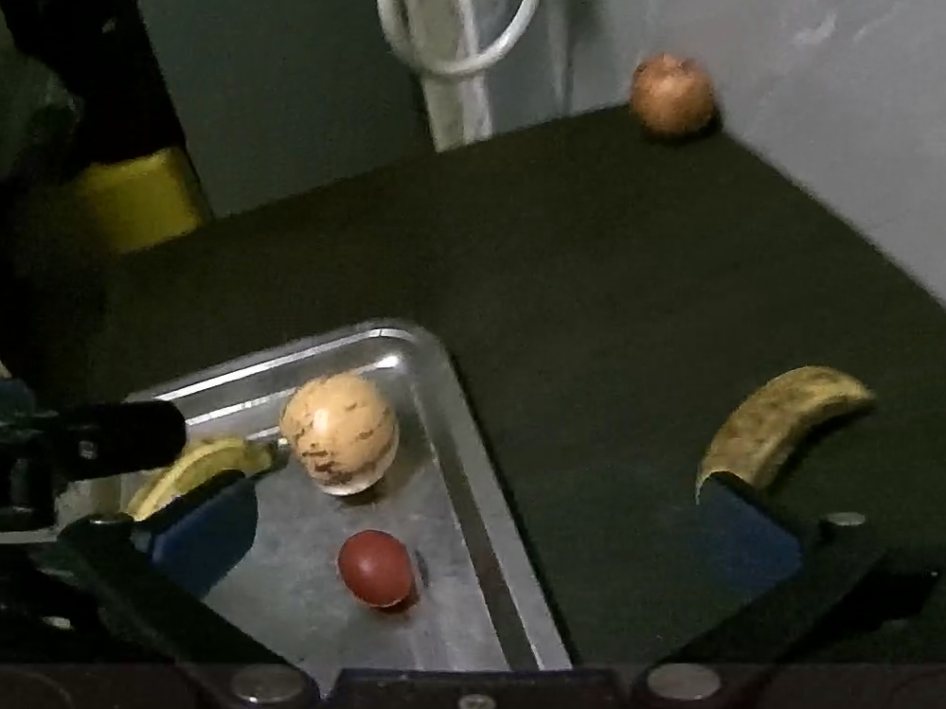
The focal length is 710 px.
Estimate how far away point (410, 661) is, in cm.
25.4
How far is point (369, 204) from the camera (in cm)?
50.6
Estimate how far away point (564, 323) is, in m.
0.386
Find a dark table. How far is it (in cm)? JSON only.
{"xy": [611, 272], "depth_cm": 41.4}
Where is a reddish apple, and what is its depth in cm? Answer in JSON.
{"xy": [672, 94], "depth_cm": 48.3}
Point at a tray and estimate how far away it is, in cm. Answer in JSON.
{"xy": [469, 461], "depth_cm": 30.8}
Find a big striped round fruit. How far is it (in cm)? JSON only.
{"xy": [340, 433], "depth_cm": 29.0}
